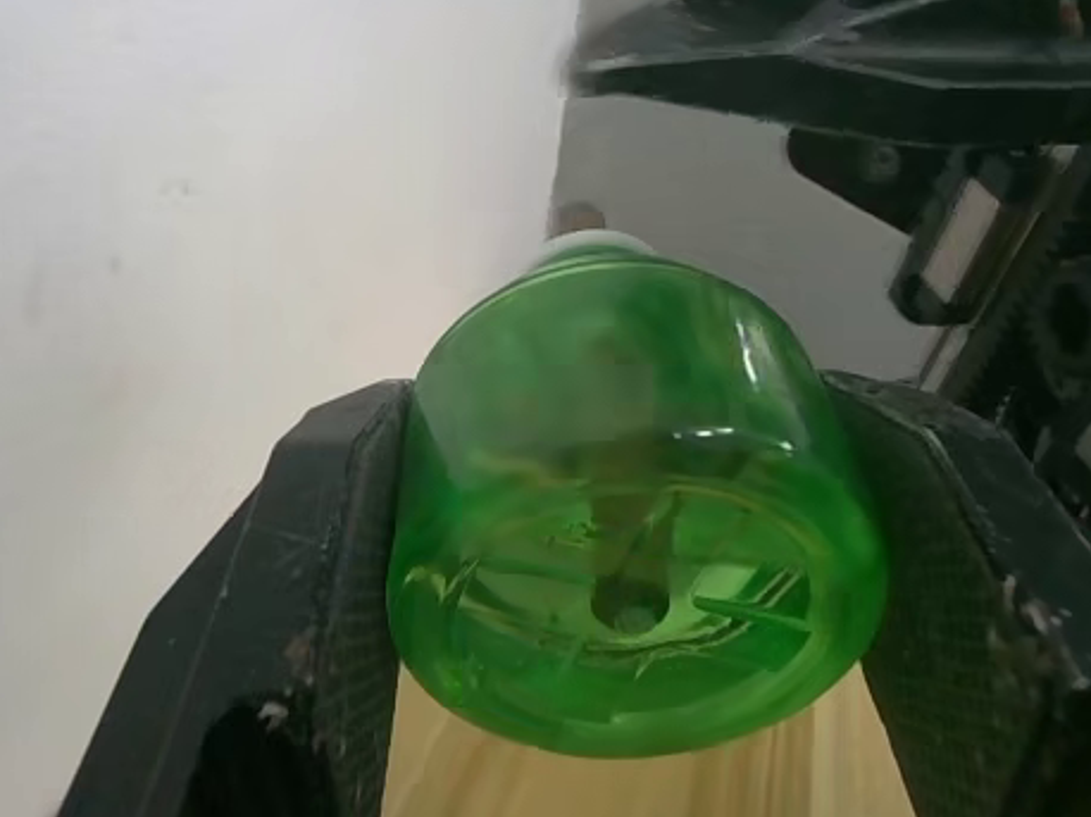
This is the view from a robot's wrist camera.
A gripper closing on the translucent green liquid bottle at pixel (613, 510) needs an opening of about 40 millimeters.
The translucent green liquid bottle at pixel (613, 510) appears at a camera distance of 77 millimeters.
